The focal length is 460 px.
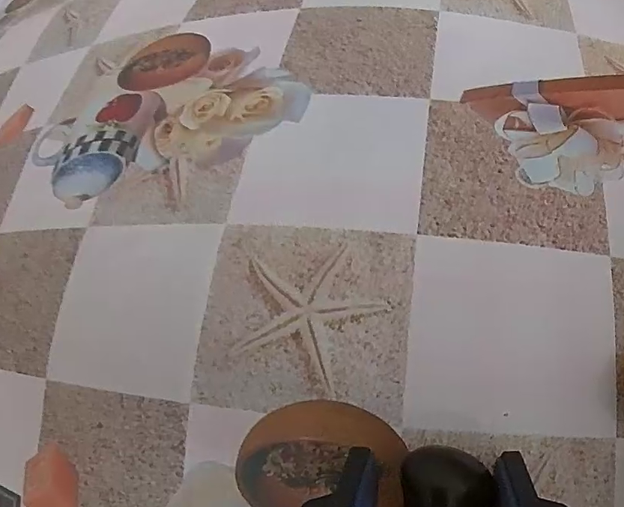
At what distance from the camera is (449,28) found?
18.9 cm

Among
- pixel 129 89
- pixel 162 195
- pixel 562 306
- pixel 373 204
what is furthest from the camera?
pixel 129 89

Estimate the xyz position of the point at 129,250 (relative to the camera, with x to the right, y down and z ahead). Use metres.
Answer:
(-0.071, -0.004, 0.168)

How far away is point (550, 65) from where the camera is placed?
173 millimetres

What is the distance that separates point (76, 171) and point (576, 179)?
211mm

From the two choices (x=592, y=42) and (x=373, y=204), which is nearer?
(x=373, y=204)

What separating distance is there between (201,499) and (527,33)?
0.755ft

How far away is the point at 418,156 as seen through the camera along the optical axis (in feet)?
0.528

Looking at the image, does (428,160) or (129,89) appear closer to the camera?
(428,160)

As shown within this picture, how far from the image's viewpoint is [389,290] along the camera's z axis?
141mm

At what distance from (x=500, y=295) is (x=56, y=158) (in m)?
0.210

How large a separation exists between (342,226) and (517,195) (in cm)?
6.1

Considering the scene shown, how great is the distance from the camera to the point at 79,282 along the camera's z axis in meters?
0.167

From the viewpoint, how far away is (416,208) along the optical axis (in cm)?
15.2

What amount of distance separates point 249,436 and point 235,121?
0.121 m

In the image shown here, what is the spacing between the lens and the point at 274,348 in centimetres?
14.0

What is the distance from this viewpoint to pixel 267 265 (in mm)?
153

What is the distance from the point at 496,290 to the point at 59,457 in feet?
0.536

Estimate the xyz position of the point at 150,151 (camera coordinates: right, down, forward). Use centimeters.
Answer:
(-7.1, -4.5, 18.8)

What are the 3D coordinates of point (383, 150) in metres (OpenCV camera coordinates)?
(0.025, -0.038, 0.164)

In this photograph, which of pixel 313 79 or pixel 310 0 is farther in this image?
pixel 310 0

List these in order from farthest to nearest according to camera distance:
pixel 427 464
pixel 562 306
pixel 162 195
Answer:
pixel 162 195 > pixel 562 306 > pixel 427 464

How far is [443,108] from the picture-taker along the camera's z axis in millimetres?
169
